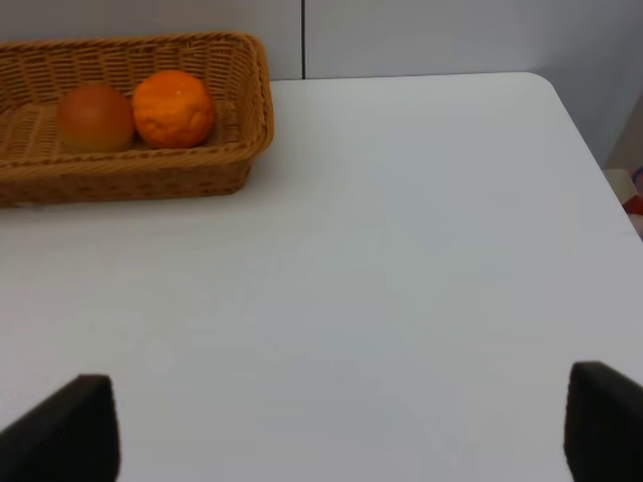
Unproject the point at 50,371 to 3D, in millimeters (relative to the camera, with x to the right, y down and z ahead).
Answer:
(-185, 86, 418)

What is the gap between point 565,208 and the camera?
1.704ft

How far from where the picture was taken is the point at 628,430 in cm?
9.7

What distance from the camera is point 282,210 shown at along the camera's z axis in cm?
52.0

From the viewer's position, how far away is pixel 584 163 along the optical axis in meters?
0.558

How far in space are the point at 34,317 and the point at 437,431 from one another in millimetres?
297

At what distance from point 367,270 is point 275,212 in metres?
0.099

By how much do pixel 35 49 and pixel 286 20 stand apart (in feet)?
0.778

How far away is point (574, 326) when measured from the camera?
0.439 m

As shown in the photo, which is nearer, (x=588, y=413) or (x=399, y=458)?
(x=588, y=413)

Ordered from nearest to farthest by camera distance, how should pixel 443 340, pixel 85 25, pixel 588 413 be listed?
1. pixel 588 413
2. pixel 443 340
3. pixel 85 25

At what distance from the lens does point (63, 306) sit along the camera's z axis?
453 mm

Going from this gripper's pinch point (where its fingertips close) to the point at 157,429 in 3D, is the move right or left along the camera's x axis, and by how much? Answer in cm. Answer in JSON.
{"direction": "left", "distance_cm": 10.9}

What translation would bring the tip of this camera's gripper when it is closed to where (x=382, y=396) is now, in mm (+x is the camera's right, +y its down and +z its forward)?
(36, 69, 283)

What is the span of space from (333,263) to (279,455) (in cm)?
15.9

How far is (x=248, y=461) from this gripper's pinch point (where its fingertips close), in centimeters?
27.9

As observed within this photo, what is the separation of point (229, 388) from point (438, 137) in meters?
0.319

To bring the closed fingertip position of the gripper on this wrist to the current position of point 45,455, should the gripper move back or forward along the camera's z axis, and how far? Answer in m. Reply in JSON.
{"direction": "back", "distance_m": 0.027}

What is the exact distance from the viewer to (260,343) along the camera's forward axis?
430mm

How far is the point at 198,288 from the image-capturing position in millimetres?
464

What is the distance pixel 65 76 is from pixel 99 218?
0.556ft

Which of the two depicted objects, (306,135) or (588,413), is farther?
(306,135)

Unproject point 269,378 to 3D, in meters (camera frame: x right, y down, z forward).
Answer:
(-0.035, 0.090, 0.412)

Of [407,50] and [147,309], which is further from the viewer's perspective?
[407,50]

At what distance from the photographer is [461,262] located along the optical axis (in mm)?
480

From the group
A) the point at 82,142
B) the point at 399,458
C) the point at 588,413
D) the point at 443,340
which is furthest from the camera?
the point at 82,142

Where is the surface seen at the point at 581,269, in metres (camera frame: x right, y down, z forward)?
(0.202, 0.019, 0.475)
